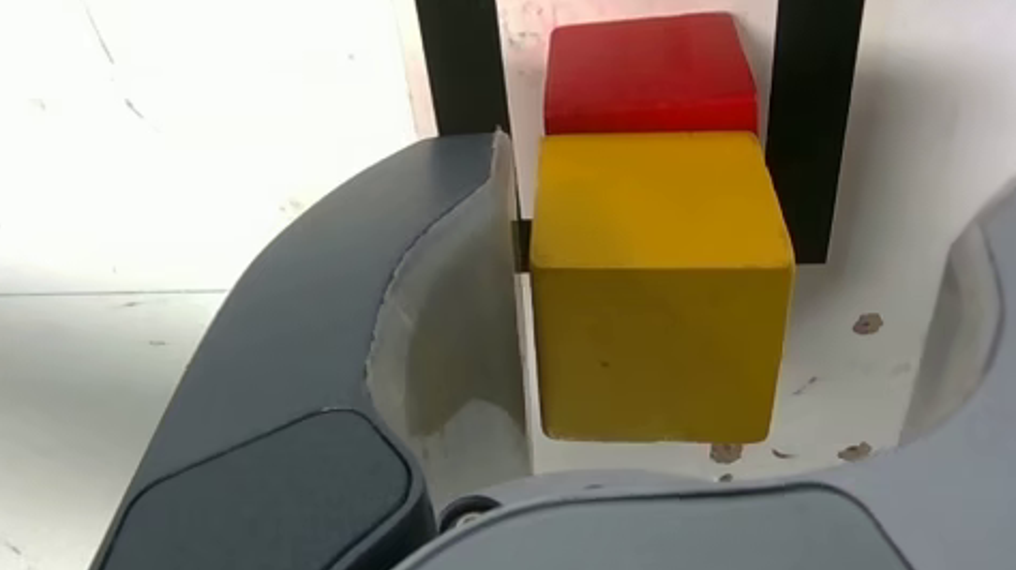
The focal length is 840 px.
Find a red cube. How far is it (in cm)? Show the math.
Pixel: (671, 73)
Edge pixels: (546, 75), (748, 72)
Apparent size = √((748 − 546)² + (75 − 72)²) = 202 px
Actual size ≈ 4.0 cm
Depth = focal length × actual size ÷ apparent size = 840 × 4.0 ÷ 202 = 16.6 cm
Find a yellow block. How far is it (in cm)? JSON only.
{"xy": [616, 219], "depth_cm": 13.1}
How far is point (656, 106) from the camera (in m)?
0.156
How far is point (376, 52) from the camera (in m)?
0.196
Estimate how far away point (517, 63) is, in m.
0.195
